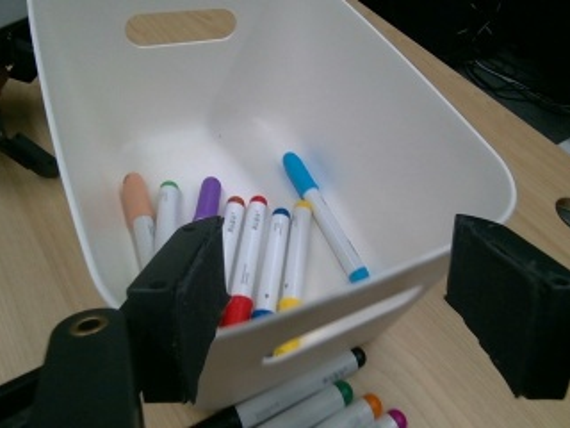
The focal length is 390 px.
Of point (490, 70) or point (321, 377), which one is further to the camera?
point (490, 70)

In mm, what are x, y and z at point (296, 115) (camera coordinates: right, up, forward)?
(11, 88, 345)

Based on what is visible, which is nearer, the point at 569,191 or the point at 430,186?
the point at 430,186

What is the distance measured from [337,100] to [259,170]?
3.66 inches

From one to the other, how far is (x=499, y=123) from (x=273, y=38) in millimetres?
297

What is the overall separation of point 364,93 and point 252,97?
0.13 meters

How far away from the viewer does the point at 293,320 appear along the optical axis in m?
0.13

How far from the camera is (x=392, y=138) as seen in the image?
254 mm

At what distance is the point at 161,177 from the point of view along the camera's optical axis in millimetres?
325

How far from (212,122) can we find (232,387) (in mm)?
249

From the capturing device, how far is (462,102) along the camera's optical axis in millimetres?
463

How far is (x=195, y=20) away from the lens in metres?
0.48

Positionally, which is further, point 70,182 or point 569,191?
point 569,191

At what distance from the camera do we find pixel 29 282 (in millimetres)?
264

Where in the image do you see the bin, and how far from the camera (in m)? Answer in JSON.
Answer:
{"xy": [266, 241], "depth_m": 0.292}

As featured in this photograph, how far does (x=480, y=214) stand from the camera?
7.62 inches

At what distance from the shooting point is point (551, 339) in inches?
2.50

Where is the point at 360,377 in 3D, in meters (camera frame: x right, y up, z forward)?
(0.050, -0.108, 0.253)
